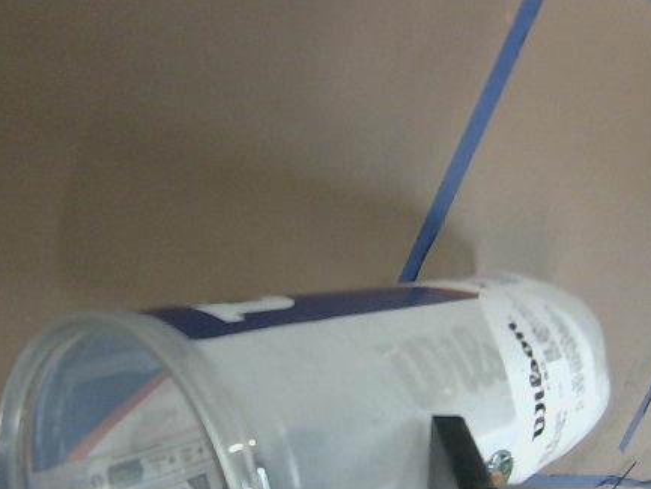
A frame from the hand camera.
What's the range from the camera to point 27,452 (cm)? Leave out the unit. 16.5
What's the range from the camera to point 376,15 (cm)? Leave out the unit. 22.6
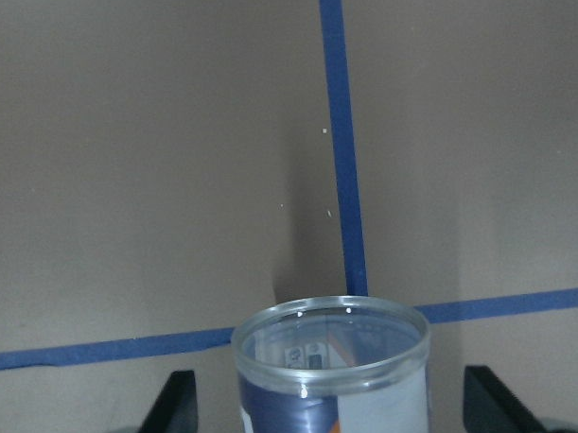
What's the range from the camera to point 109,401 (cm)? Leave out the unit. 21.3
What's the range from the camera to point 422,21 (cm)? Leave out the unit. 20.3
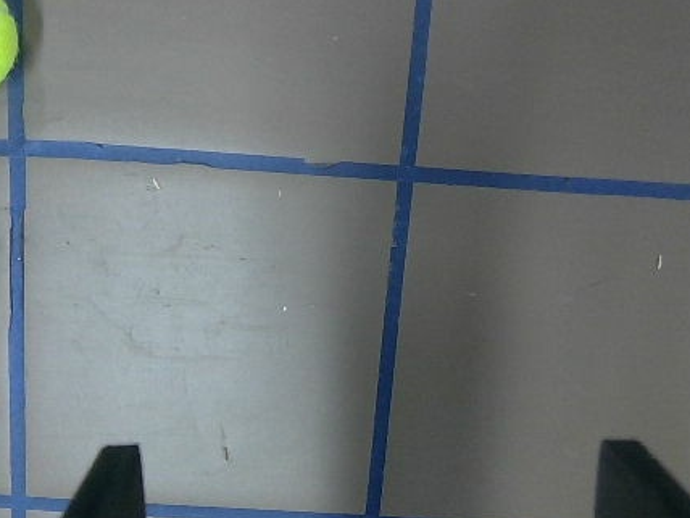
What's the range from the camera to point 619,225 (cm)? Leave out the unit. 48.0
What's the range from the camera to point 42,283 (cm)? Leave out the unit. 46.4
